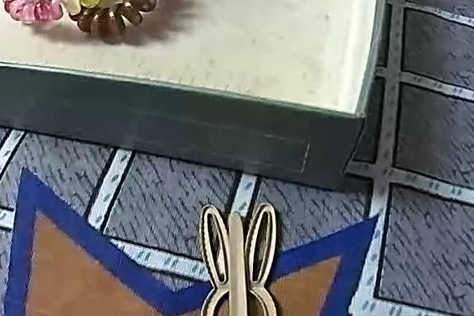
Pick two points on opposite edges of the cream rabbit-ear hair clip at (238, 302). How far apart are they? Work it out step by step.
Real span ≈ 1.9 cm
Edges: (204, 302), (275, 302)
Span in pixels = 275 - 204 = 71 px
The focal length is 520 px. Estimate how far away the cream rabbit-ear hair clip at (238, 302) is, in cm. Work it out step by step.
Depth = focal length · real span / span in pixels = 520 · 1.9 / 71 = 13.9 cm
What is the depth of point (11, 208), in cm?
14.6
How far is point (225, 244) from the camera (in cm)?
14.1
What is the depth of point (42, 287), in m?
0.135
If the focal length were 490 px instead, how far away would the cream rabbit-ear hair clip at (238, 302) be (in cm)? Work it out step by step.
Depth = focal length · real span / span in pixels = 490 · 1.9 / 71 = 13.1 cm
